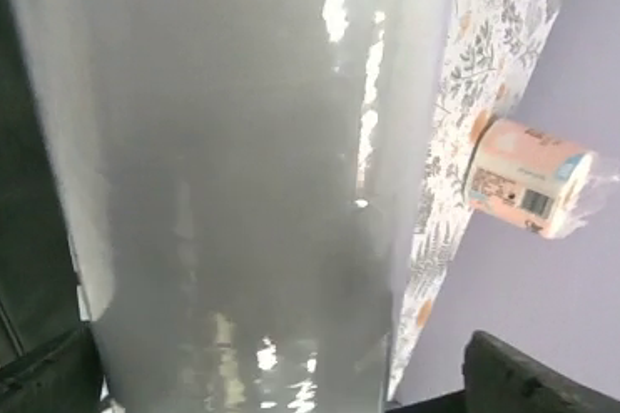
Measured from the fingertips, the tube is 0.085 m away.
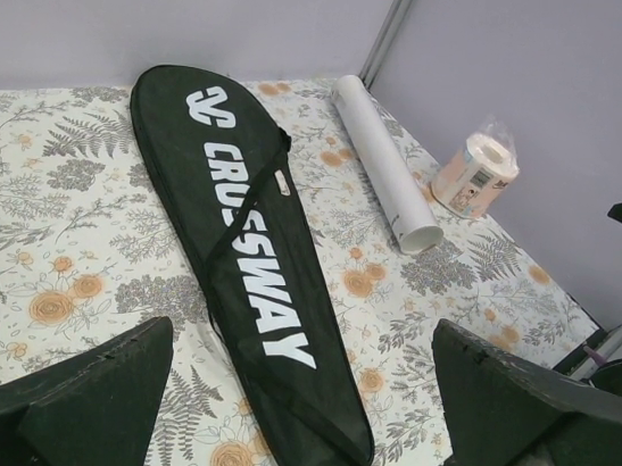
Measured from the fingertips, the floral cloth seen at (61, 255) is 0.427 m away.
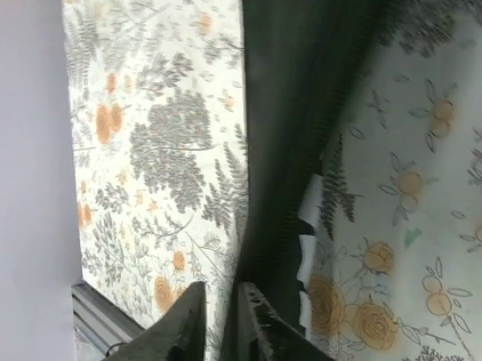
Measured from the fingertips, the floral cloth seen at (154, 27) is 0.331 m away.
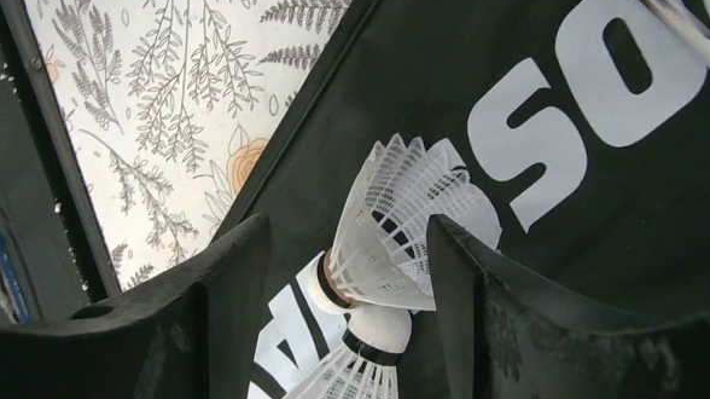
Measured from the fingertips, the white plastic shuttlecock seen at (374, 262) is 0.029 m away.
